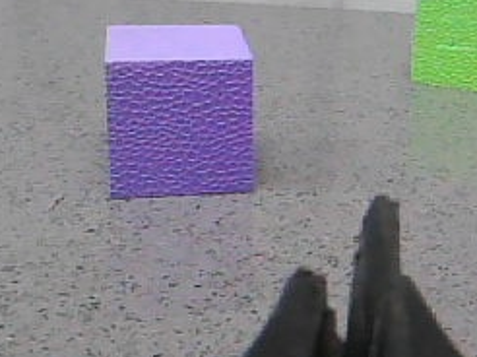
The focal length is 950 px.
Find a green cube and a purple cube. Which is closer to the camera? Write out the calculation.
Green cube: pixel (472, 22), depth ≈ 55.6 cm
Purple cube: pixel (179, 80), depth ≈ 38.9 cm
Comparison: 38.9 < 55.6
Closer to the camera: purple cube
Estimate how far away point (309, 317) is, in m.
0.103
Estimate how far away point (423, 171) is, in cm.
44.6
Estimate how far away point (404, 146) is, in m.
0.475
